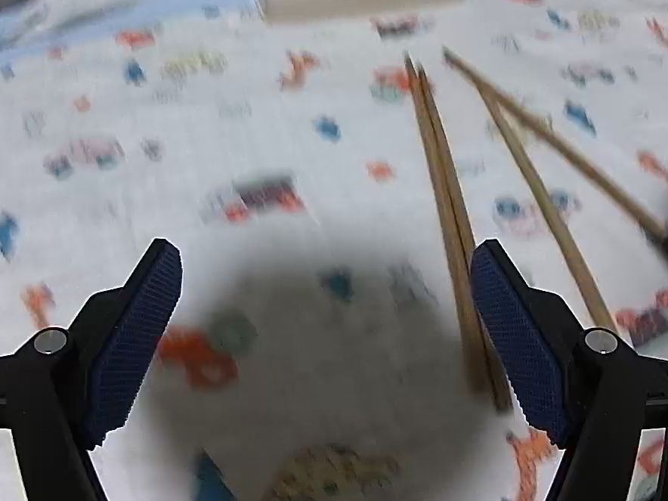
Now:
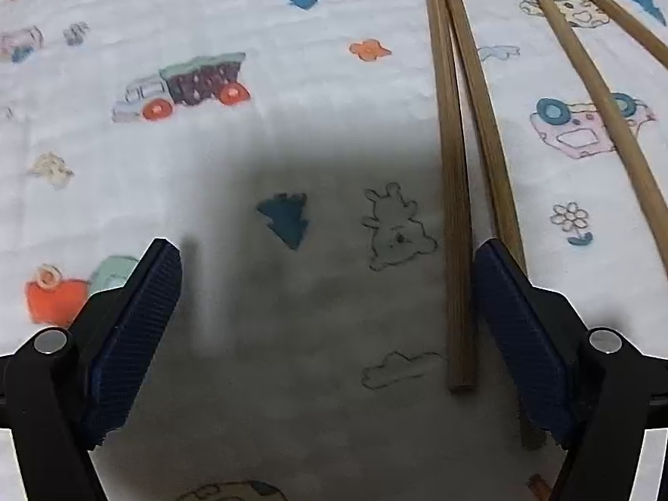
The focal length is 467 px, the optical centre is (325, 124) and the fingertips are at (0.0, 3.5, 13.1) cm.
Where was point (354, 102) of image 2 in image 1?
[376, 210]
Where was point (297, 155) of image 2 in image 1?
[341, 245]
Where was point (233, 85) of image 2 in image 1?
[290, 196]
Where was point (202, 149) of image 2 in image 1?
[276, 242]
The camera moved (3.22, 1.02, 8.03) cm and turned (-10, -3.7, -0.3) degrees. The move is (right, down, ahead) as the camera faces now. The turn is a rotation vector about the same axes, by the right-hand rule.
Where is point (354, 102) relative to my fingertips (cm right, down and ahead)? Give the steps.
Match in image 1: (376, 210)
Lens distortion: small
Corrected for the turn = (376, 210) rotated by (10, 3.7, 0.3) degrees = (406, 128)
Disparity in x = 406 - 354 = 52 px
Pixels from centre = 406 - 325 = 81 px
Depth = (focal length * move right - pixels from centre * move ahead) / disparity = (467 * 3.22 - 81 * 8.03) / 52 = (1503.74 - 650.43) / 52 = 853.31 / 52 = 16.4 cm
Right of the camera = (x - centre x) * depth / focal length = (354 - 325) * 16.4 / 467 = 1.0 cm
Down from the camera = (y - centre y) * depth / focal length = (102 - 124) * 16.4 / 467 = -0.8 cm
From the fingertips = (right, down, depth) - fingertips = (1.0, -0.8, 16.4) - (0.0, 3.5, 13.1) = (1.0, -4.3, 3.3) cm
Between the fingers? no
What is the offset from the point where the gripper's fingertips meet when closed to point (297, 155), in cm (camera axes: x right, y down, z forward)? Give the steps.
Match in image 1: (341, 245)
Lens distortion: small
Corrected for the turn = (341, 245) rotated by (10, 3.7, 0.3) degrees = (370, 161)
Disparity in x = 370 - 297 = 73 px
Pixels from centre = 370 - 325 = 45 px
Depth = (focal length * move right - pixels from centre * move ahead) / disparity = (467 * 3.22 - 45 * 8.03) / 73 = (1503.74 - 361.35) / 73 = 1142.39 / 73 = 15.6 cm
Right of the camera = (x - centre x) * depth / focal length = (297 - 325) * 15.6 / 467 = -0.9 cm
Down from the camera = (y - centre y) * depth / focal length = (155 - 124) * 15.6 / 467 = 1.0 cm
From the fingertips = (right, down, depth) - fingertips = (-0.9, 1.0, 15.6) - (0.0, 3.5, 13.1) = (-0.9, -2.5, 2.5) cm
Between the fingers? no
